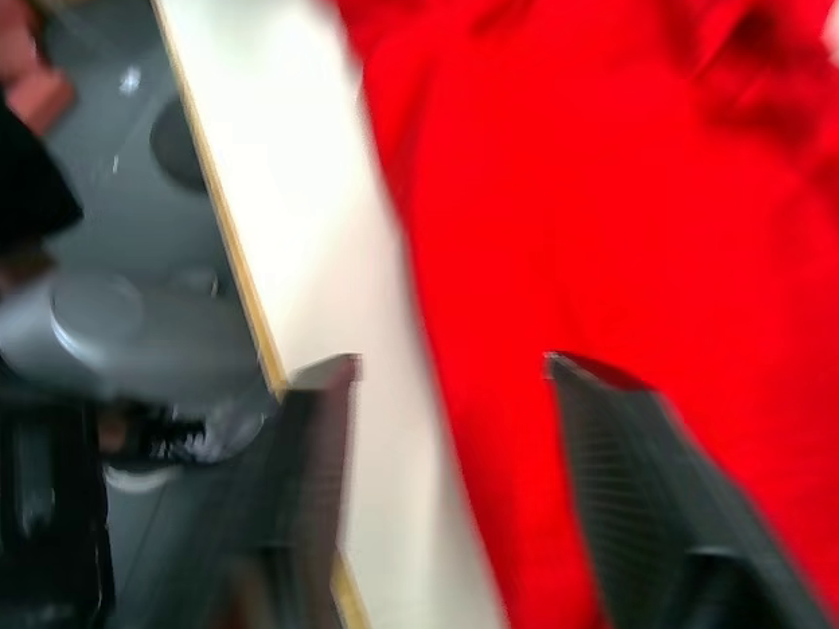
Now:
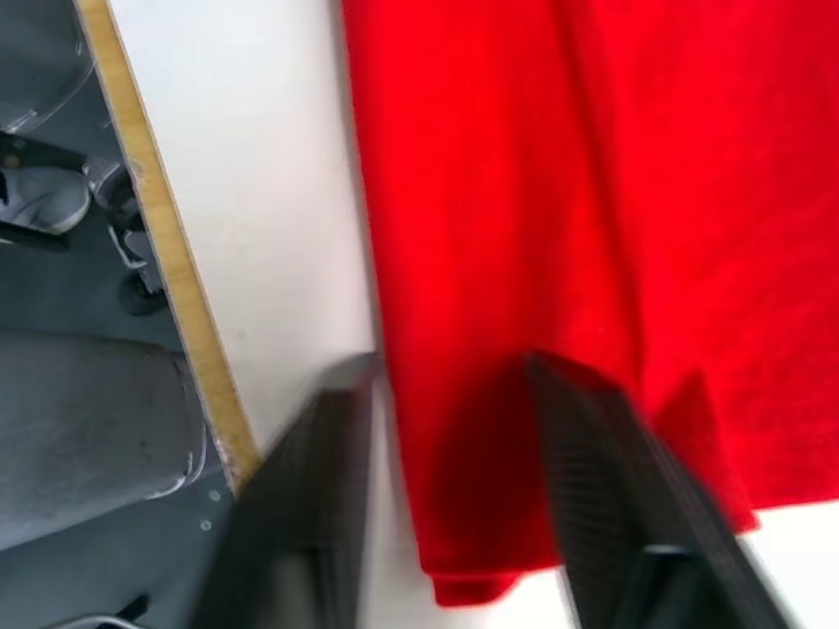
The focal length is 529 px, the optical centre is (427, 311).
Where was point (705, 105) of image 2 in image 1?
[745, 474]
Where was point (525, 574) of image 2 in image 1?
out of view
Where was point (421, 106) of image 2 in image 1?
[529, 499]
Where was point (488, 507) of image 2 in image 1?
out of view
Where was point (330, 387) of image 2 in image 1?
on the gripper
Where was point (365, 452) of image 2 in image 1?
on the gripper
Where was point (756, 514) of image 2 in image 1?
out of view
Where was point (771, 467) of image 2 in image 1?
out of view
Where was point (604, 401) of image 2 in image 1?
on the gripper
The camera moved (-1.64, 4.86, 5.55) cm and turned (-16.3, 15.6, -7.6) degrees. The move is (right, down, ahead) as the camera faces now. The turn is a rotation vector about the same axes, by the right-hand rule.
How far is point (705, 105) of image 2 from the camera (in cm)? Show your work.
In image 1: (745, 474)
Lens distortion: small
With the camera's turn undone = (745, 474) rotated by (16.3, -15.6, 7.6) degrees = (552, 335)
Parallax in y = 335 - 105 = 230 px
Pixels from centre = 335 - 311 = 24 px
Depth = (focal length * move down - pixels from centre * move ahead) / parallax = (529 * 4.86 - 24 * 5.55) / 230 = (2570.94 - 133.2) / 230 = 2437.74 / 230 = 10.6 cm
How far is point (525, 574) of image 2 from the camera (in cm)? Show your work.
In image 1: out of view, so can't triangulate
Depth: about 9.4 cm
